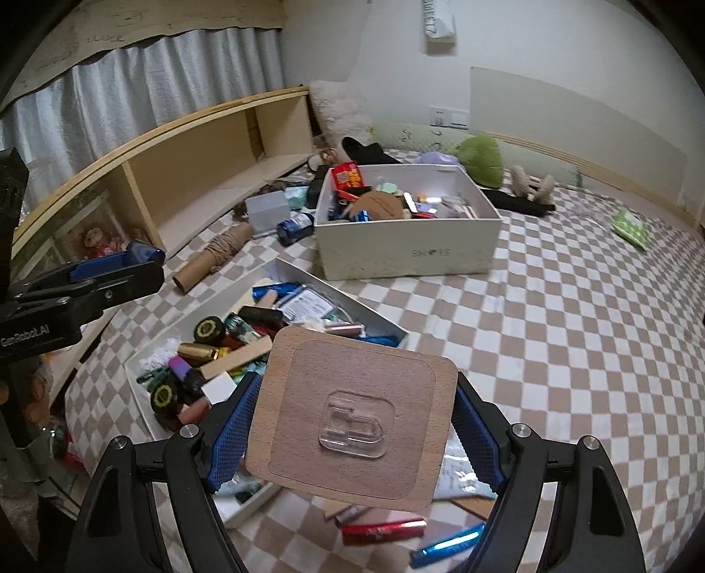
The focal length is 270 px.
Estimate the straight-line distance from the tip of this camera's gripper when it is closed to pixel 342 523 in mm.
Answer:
177

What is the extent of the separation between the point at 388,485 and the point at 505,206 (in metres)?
0.699

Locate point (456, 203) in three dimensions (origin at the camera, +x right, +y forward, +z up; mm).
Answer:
(209, 508, 205)

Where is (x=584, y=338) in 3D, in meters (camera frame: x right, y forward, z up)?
(0.355, 0.310, -0.053)

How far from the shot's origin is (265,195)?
0.557m

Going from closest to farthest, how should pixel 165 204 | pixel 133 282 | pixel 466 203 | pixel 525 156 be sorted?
pixel 133 282 → pixel 466 203 → pixel 165 204 → pixel 525 156

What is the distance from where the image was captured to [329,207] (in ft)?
1.646

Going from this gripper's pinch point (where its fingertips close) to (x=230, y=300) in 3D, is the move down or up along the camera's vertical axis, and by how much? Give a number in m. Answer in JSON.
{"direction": "up", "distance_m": 0.042}

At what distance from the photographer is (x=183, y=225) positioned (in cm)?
59.9

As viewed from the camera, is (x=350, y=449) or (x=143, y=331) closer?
(x=350, y=449)

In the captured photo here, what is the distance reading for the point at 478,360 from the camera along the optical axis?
1.054 ft

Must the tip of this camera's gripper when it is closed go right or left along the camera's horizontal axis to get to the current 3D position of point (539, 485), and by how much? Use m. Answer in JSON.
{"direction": "right", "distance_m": 0.048}

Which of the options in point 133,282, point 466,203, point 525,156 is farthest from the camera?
point 525,156

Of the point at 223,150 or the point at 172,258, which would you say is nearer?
the point at 172,258

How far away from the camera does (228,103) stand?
1.645 feet

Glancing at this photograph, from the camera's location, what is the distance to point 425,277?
1.477 feet

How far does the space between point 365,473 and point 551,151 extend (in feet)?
4.011

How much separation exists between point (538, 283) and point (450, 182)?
304mm

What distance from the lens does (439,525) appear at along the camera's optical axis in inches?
7.44

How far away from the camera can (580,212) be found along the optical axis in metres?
0.561

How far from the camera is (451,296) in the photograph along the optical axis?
1.343ft

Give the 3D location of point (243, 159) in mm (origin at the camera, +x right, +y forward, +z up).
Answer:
(-421, 872, 548)

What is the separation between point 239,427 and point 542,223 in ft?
2.360

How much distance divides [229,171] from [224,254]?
1.841 ft

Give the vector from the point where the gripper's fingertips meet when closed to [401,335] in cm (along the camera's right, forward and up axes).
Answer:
(5.5, 19.3, 0.0)

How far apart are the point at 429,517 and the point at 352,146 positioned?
0.881 m
